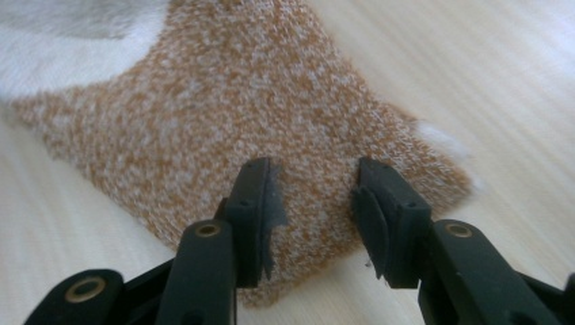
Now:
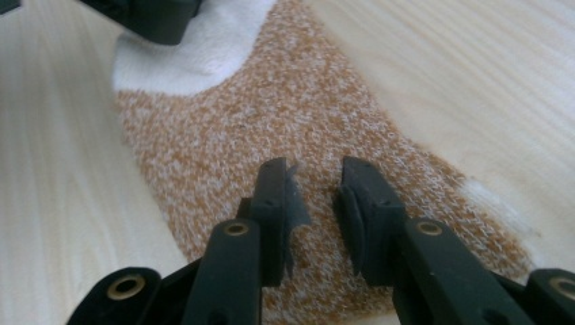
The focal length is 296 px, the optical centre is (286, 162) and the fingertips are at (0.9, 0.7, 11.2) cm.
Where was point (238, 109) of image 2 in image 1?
[180, 87]
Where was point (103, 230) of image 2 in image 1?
[43, 211]
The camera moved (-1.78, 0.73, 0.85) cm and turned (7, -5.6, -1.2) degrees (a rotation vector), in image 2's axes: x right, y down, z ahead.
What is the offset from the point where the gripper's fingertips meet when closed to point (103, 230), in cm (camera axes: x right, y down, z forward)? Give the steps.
Match in image 1: (43, 211)
Lens distortion: small
Without the rotation = (43, 211) rotated by (-7, 5.6, 1.2) degrees = (81, 240)
Shift in x = 81 - 103 = -22 px
Pixels from centre = 81 - 286 = -205 px
Depth = (focal length * move right - pixels from centre * move ahead) / shift = (296 * (-1.78) - (-205) * 0.85) / (-22) = (-526.88 - (-174.25)) / (-22) = -352.63 / (-22) = 16.0 cm
Right of the camera: about -10.0 cm
Down from the camera: about 3.8 cm
From the fingertips = (right, down, depth) - fingertips = (-10.0, 3.8, 16.0) - (0.9, 0.7, 11.2) = (-10.9, 3.1, 4.8) cm
Between the fingers? no
